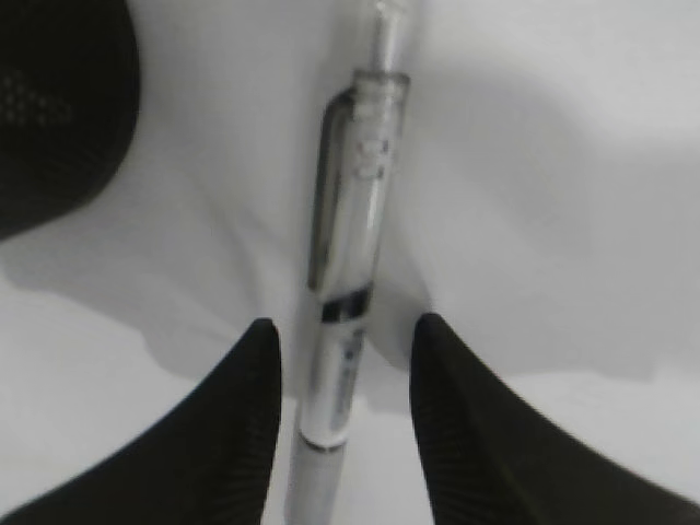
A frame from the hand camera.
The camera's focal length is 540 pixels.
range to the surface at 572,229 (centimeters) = 10.2
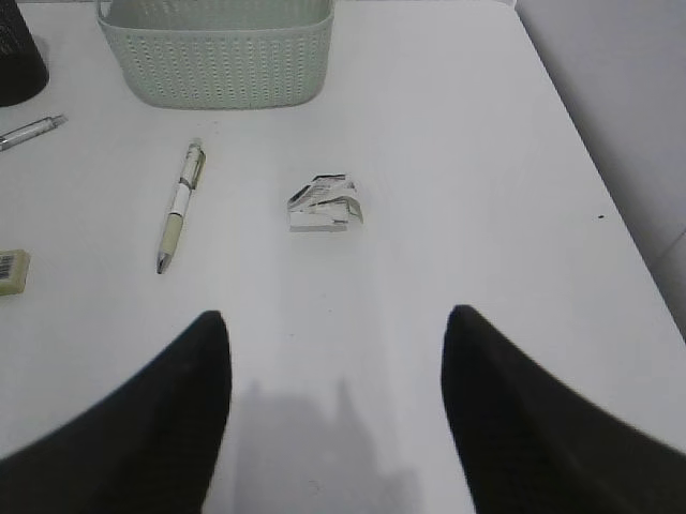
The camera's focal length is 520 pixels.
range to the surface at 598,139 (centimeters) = 51.2
